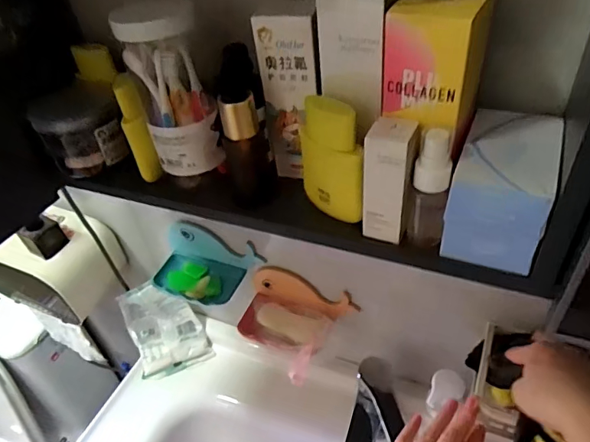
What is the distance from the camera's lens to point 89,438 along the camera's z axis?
0.691 metres

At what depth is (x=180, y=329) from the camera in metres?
0.774

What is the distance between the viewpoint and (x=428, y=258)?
36.2cm

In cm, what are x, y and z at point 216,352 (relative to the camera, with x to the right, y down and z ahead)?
(-13.5, 22.6, 78.1)

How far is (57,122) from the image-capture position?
0.455 metres

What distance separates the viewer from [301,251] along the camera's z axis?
2.257 feet

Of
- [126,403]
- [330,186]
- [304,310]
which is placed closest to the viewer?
[330,186]

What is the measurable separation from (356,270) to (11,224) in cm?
43.9

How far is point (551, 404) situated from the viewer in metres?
0.377

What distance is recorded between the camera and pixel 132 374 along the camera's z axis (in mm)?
747

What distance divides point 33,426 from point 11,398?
0.347ft

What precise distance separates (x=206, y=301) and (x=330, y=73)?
1.266ft

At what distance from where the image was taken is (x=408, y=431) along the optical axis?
0.455m

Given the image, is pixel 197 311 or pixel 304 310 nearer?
pixel 304 310

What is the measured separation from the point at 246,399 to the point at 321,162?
53.2 cm

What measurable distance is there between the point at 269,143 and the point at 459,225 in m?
0.184

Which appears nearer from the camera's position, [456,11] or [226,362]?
[456,11]

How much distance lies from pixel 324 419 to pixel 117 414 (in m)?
0.344

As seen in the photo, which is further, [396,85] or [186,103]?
[186,103]

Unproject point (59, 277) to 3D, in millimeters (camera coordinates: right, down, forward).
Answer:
(-353, 86, 686)

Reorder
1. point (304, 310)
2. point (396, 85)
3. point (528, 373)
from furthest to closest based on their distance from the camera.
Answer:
point (304, 310) > point (528, 373) > point (396, 85)

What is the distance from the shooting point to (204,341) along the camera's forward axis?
777mm

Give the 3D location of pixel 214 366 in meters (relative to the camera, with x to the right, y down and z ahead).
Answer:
(-0.134, 0.243, 0.757)
